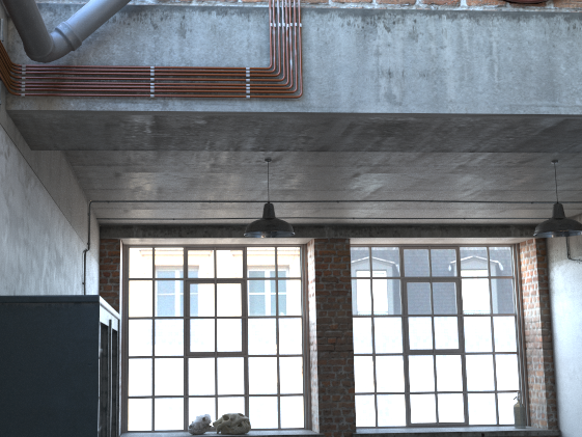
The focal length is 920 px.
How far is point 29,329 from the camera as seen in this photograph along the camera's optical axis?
465 centimetres

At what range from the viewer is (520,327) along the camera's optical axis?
14967mm

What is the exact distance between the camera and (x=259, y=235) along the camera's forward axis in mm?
9290

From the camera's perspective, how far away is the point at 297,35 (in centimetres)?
564

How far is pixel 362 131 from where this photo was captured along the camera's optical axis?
240 inches

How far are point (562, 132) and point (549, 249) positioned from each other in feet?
27.6

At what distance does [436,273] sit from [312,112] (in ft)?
32.0

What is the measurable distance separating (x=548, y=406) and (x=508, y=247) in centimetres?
260

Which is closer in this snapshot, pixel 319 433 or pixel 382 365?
pixel 319 433

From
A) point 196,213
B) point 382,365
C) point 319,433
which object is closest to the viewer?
point 196,213

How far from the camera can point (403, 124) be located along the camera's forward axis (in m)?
5.93

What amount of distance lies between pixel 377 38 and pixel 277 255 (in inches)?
360

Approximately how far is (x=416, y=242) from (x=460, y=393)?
2.47 meters

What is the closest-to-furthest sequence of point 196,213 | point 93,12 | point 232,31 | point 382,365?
point 93,12 → point 232,31 → point 196,213 → point 382,365

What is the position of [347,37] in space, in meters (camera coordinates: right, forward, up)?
(0.34, 5.68, 1.11)

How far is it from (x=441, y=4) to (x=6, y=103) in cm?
278

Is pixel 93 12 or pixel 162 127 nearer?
pixel 93 12

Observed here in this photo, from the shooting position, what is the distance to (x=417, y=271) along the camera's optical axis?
14.9 meters

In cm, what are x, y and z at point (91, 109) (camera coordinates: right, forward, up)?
(-118, 539, 65)

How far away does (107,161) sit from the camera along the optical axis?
9.07m

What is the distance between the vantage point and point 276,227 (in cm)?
885

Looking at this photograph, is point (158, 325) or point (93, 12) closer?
point (93, 12)

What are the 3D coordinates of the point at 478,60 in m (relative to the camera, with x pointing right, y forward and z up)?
(1.16, 5.77, 0.98)
